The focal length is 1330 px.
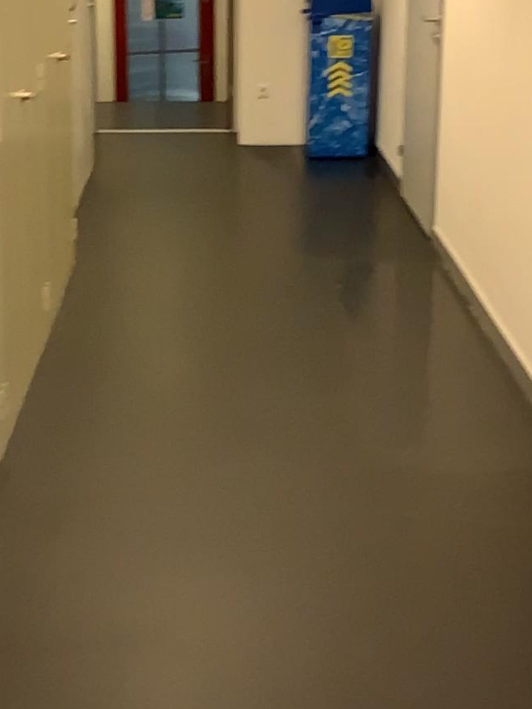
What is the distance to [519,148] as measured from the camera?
4270 mm

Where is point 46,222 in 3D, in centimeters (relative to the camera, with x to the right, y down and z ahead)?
(-82, -49, 493)

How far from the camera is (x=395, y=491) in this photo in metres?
3.66

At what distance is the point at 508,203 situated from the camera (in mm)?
4474

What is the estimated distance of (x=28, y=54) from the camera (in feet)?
14.2

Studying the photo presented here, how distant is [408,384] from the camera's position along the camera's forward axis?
4.39 m

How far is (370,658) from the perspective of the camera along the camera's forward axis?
9.50 feet

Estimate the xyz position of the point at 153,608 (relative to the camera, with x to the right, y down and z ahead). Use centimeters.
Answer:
(-26, 57, 306)

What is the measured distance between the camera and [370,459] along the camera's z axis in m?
3.85

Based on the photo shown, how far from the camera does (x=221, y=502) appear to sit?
3575 millimetres

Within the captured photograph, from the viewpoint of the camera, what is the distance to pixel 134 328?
192 inches
